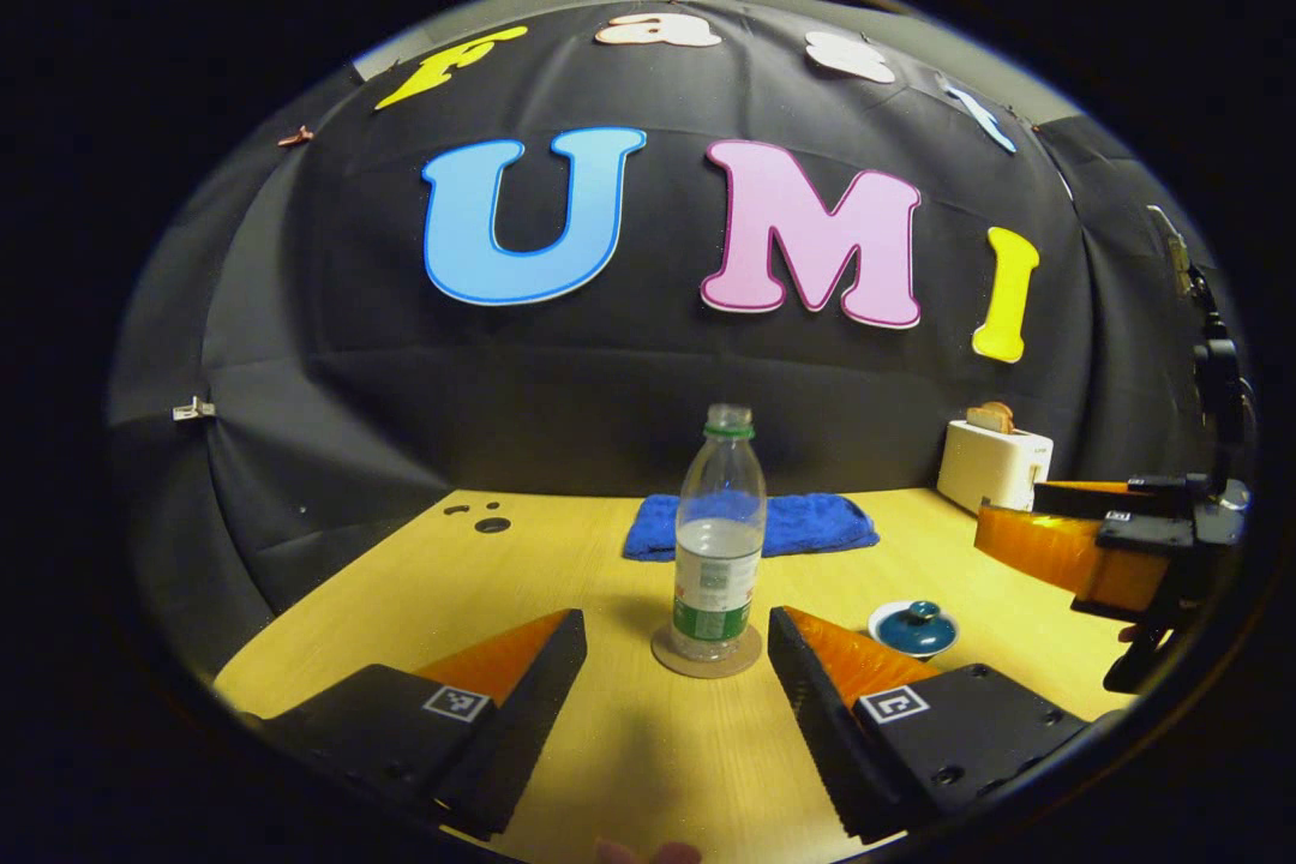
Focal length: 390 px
* **the bottle grasp width:** 0.06 metres.
* **distance the bottle at (719, 523) to the round coaster at (724, 667):** 0.15 metres.
* **camera proximity the blue towel vs the round coaster:** The round coaster.
